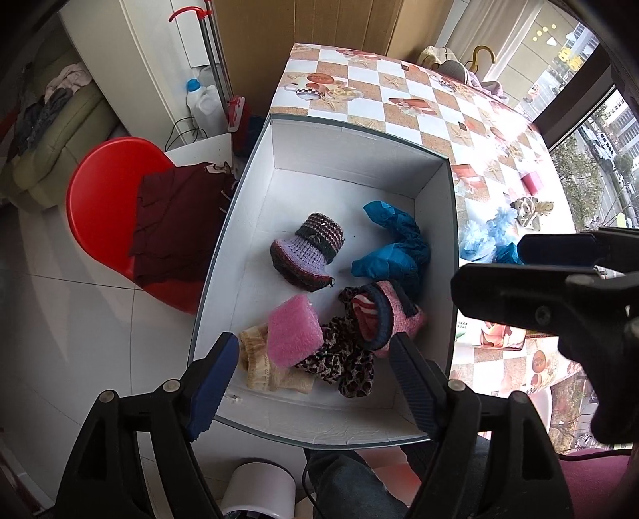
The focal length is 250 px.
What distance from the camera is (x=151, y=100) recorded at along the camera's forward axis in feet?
2.00

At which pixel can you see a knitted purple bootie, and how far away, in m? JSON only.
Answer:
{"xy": [309, 249], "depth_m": 0.236}

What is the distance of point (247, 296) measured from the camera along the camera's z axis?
265 millimetres

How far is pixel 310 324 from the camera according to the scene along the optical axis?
0.19 metres

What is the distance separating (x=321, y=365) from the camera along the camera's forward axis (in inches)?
8.27

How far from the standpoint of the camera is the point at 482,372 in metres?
0.26

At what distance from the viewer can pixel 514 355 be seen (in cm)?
27.1

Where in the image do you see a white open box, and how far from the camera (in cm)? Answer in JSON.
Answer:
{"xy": [352, 147], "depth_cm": 25.0}

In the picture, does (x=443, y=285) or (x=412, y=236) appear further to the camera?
(x=412, y=236)

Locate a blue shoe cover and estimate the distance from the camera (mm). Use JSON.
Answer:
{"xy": [393, 248], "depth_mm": 239}

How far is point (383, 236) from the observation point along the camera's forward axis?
11.64 inches

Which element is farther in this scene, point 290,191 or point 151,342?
point 151,342

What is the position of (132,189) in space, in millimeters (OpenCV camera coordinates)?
(-441, -202, 454)

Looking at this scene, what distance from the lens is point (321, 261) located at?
0.801 ft

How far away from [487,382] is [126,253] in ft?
2.57

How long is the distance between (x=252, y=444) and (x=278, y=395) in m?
0.68

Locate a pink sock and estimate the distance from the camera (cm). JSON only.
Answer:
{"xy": [389, 319], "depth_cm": 19.3}

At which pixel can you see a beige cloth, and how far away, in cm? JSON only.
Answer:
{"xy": [260, 367], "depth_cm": 21.2}

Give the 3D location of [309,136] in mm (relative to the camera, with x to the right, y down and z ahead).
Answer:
(-4, -151, 243)

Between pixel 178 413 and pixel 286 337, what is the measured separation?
0.13m

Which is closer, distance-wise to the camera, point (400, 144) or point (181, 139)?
point (400, 144)

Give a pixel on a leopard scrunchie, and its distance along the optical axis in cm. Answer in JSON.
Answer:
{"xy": [343, 361], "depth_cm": 21.7}

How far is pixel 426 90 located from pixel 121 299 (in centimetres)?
120.8
